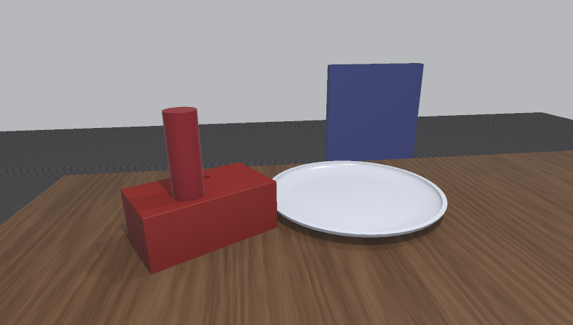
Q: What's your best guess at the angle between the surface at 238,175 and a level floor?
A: Roughly 0°.
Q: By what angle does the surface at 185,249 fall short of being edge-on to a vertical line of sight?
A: Roughly 0°.
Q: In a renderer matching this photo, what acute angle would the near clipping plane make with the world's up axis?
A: Roughly 19°.
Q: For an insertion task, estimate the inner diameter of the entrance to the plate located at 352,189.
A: Roughly 6 inches.
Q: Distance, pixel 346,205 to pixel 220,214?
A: Roughly 5 inches.
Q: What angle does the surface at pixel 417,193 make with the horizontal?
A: Roughly 14°.
